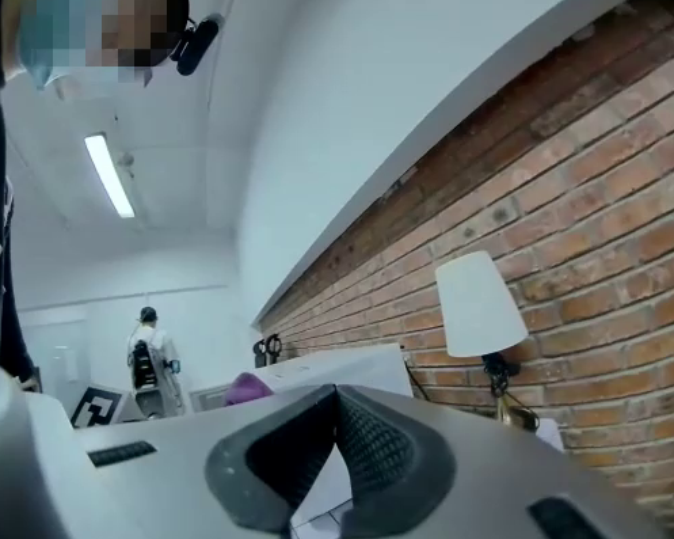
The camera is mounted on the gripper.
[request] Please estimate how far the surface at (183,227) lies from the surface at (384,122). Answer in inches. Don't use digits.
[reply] one hundred thirty-six inches
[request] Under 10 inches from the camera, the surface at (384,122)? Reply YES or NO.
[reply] NO
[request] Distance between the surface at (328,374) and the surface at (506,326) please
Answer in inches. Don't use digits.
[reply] twelve inches
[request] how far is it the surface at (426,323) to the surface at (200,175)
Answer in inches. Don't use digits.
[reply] one hundred seven inches
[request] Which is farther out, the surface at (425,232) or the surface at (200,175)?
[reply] the surface at (200,175)
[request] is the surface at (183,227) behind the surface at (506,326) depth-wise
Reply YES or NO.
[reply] YES
